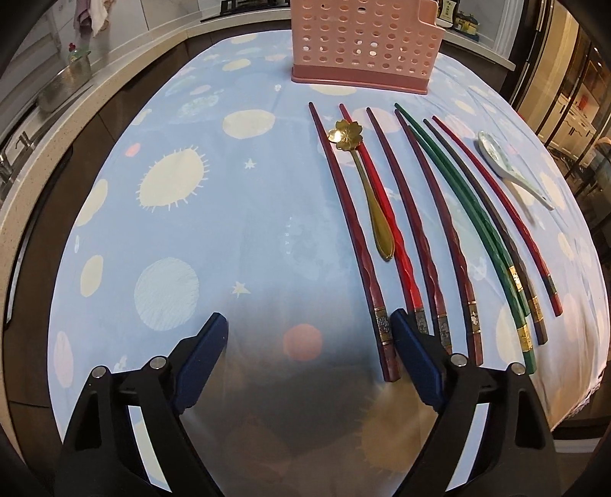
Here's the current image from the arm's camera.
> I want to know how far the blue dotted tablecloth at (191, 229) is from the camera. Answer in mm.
143
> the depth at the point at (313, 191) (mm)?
155
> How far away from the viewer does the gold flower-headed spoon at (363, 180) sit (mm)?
160
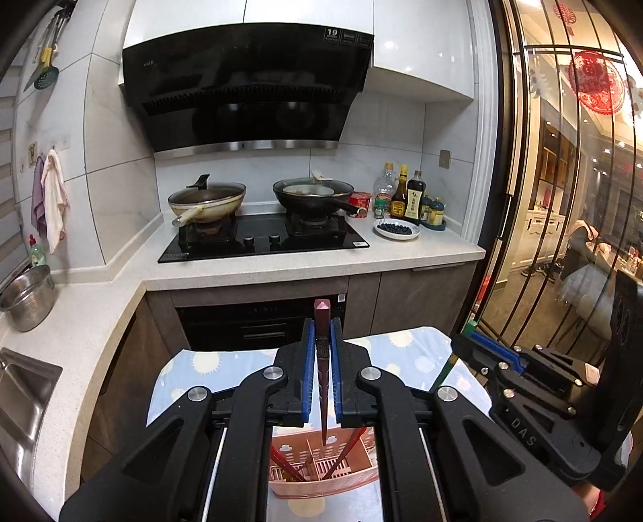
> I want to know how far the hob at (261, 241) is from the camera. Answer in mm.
893
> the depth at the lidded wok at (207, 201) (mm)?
802
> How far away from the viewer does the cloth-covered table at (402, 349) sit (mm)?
534
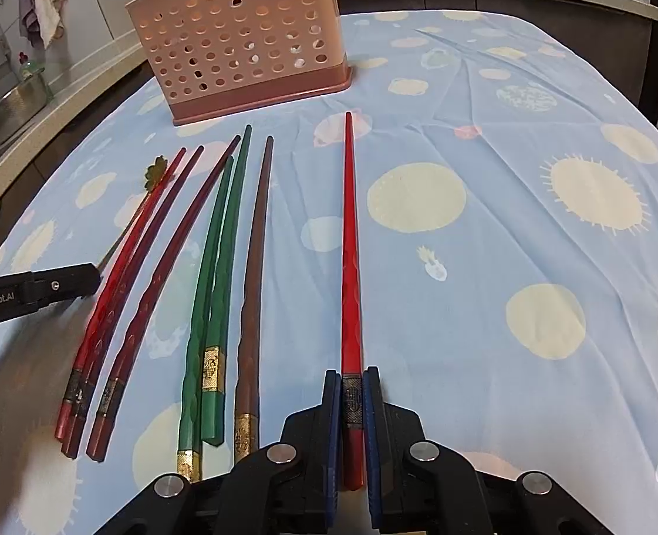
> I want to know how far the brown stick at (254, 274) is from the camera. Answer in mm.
170
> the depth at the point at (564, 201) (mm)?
162
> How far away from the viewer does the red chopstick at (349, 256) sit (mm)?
165
